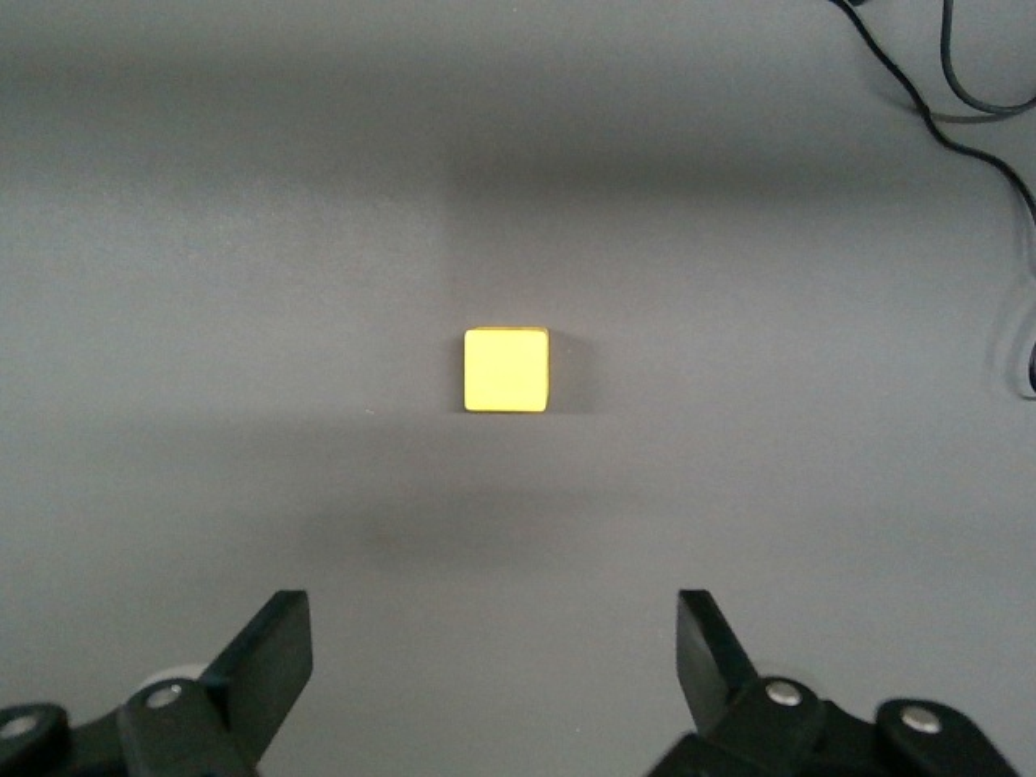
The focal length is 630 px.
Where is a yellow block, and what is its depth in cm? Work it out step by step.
Location: (505, 356)
Endpoints: (506, 327), (506, 410)
Size in the image = 410 − 327 = 83 px
Actual size ≈ 5.1 cm
Depth = focal length × actual size ÷ size in the image = 630 × 5.1 ÷ 83 = 38.7 cm
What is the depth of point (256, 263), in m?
0.435
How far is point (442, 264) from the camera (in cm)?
42.7
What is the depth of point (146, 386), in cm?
45.3
